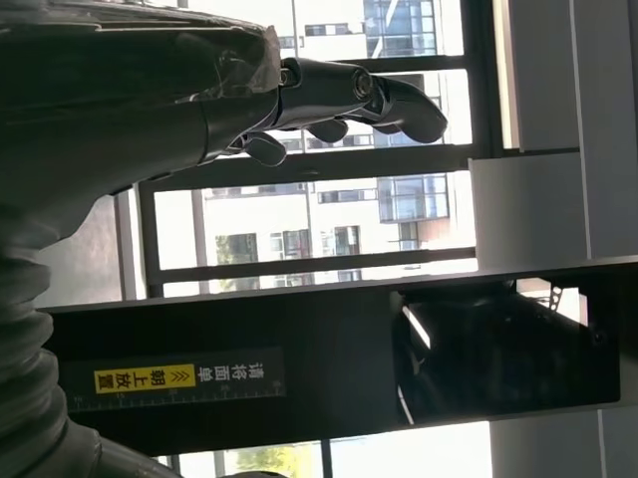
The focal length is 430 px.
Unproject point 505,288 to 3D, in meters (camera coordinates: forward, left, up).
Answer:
(0.360, -0.160, -0.042)

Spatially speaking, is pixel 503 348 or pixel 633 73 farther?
pixel 633 73

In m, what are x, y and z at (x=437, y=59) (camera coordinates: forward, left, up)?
(2.006, -0.558, 0.850)

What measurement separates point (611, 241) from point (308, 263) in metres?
1.342

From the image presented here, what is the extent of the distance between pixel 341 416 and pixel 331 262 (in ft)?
5.549

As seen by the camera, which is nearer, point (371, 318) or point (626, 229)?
point (371, 318)

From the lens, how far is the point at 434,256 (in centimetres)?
200.2

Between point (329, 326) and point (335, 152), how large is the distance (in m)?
1.740

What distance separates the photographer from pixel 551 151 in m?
1.896

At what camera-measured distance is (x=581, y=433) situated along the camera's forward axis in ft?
6.009

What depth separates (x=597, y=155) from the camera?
179.7cm

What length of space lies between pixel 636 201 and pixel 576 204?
9.07 inches

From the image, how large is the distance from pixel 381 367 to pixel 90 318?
0.808 ft

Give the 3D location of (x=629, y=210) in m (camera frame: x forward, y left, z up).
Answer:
(1.789, -1.343, 0.123)

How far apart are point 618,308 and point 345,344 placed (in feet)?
0.790

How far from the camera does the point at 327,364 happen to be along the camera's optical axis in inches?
14.20

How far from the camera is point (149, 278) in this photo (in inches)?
79.39

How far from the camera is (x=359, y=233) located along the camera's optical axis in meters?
2.064

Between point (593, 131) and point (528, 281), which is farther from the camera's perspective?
point (593, 131)

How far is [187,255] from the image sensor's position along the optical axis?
6.790 feet

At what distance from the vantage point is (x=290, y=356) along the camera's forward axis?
360 millimetres
